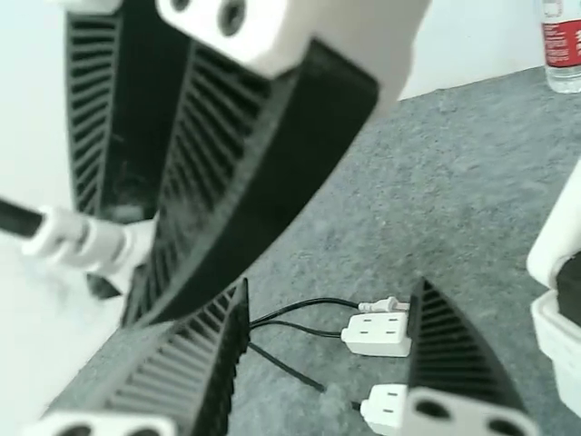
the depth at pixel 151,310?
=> Around 84mm
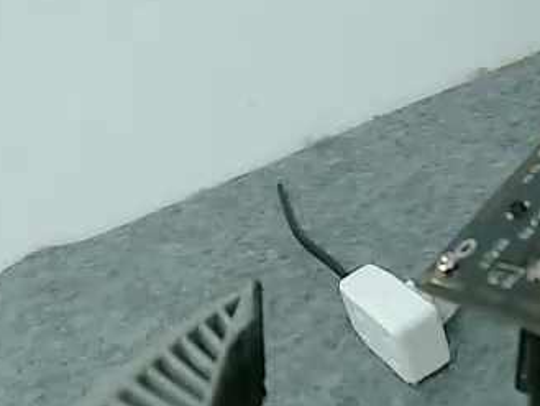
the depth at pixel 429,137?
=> Around 594mm
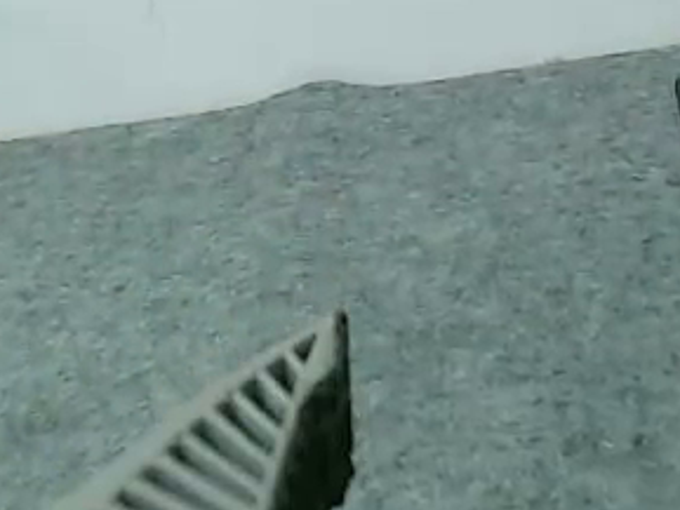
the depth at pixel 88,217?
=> Around 424mm
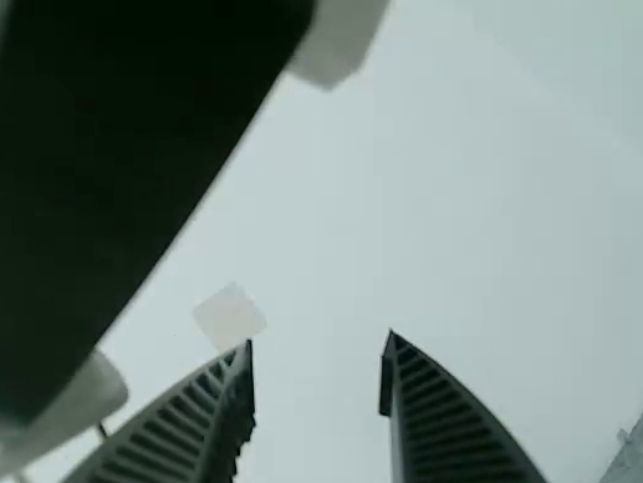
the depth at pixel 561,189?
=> Around 658mm
